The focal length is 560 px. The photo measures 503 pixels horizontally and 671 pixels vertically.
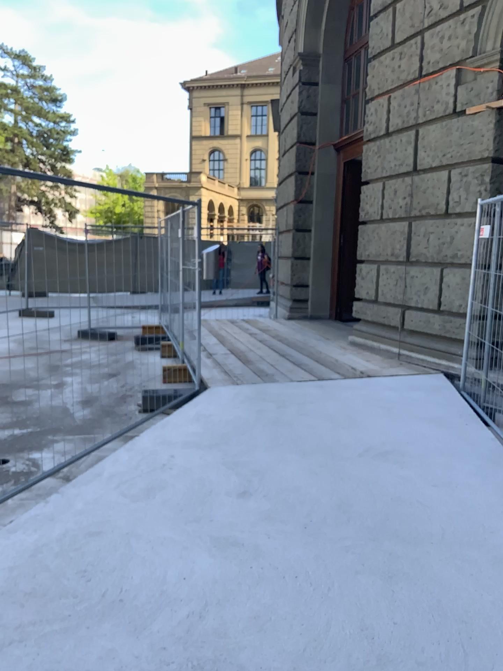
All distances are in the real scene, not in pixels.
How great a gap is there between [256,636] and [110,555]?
86 cm

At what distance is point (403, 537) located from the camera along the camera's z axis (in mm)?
2791

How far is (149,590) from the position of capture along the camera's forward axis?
241 centimetres

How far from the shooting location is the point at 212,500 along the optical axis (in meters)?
3.18

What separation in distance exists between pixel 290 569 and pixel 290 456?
1256 millimetres

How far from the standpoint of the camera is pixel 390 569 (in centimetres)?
254

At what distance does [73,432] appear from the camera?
15.5 ft

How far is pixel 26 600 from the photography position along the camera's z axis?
235 cm

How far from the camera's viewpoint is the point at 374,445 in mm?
3930

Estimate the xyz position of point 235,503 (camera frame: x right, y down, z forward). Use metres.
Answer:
(-0.08, 0.98, 3.15)

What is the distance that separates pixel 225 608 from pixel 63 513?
3.91 feet

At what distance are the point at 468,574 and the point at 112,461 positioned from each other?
2.24 meters

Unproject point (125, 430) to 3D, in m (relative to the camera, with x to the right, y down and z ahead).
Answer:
(-1.06, 0.86, 4.78)

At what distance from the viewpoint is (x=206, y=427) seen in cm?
433

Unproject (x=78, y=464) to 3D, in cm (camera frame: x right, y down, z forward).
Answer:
(-122, 97, 401)

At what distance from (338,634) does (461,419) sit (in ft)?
8.86

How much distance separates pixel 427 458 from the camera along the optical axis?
3.71 m
